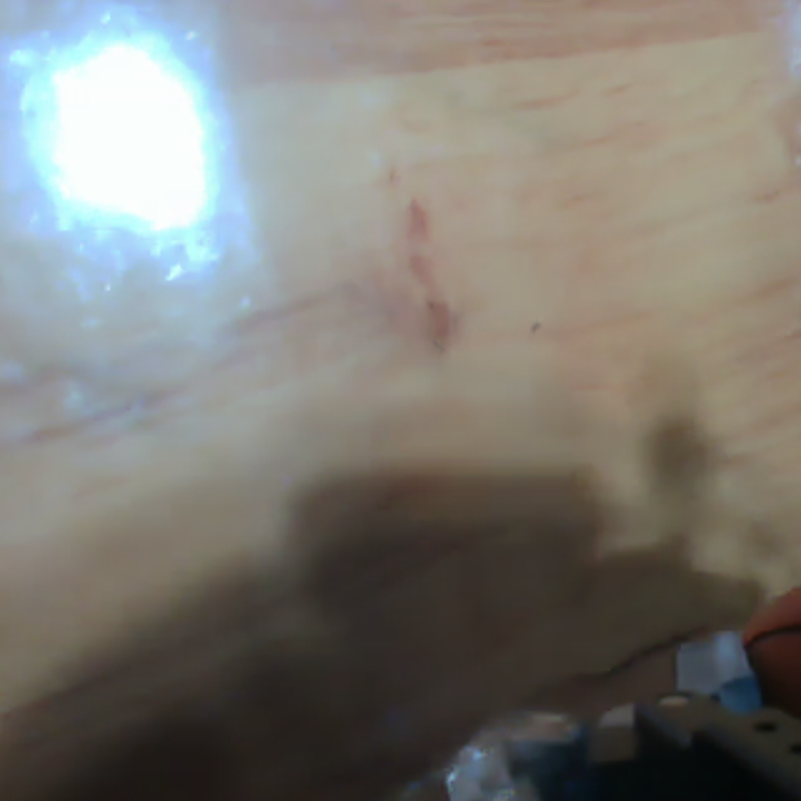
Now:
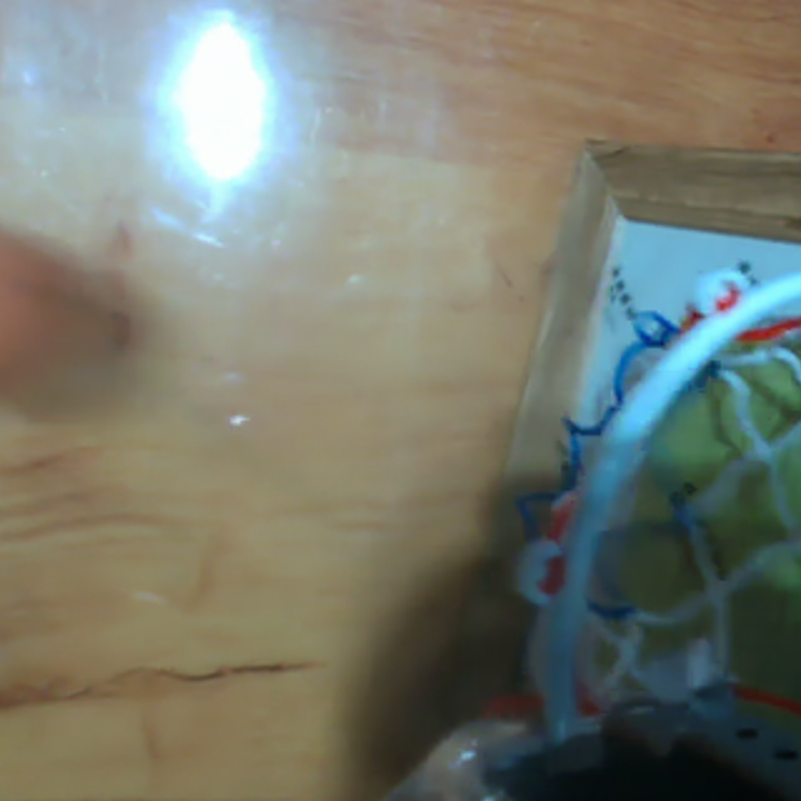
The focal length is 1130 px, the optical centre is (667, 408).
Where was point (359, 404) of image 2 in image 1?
[695, 331]
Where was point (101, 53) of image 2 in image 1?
[338, 8]
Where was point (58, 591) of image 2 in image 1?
[455, 623]
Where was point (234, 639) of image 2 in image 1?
[638, 619]
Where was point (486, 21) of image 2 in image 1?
out of view
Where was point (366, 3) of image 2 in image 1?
out of view
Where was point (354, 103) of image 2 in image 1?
out of view
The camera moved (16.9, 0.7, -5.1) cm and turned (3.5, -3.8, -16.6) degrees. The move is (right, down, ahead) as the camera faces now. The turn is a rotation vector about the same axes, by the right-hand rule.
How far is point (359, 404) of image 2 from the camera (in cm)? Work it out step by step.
Same point in image 1: (695, 331)
Lens distortion: small
Corrected for the turn = (695, 331) rotated by (-3.5, 3.8, 16.6) degrees = (780, 421)
Shift in x = 780 − 359 = 421 px
Pixels from centre = 780 − 667 = 113 px
Depth = (focal length × move right − pixels from centre × move ahead) ÷ shift = (1130 × 16.9 − 113 × (-5.1)) ÷ 421 = (19097 − (-576.3)) ÷ 421 = 19673.3 ÷ 421 = 46.7 cm
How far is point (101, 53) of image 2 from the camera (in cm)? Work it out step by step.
Same point in image 1: (338, 8)
Lens distortion: small
Corrected for the turn = (338, 8) rotated by (-3.5, 3.8, 16.6) degrees = (536, 25)
Shift in x = 536 − 101 = 435 px
Pixels from centre = 536 − 667 = -131 px
Depth = (focal length × move right − pixels from centre × move ahead) ÷ shift = (1130 × 16.9 − (-131) × (-5.1)) ÷ 435 = (19097 − 668.1) ÷ 435 = 18428.9 ÷ 435 = 42.4 cm
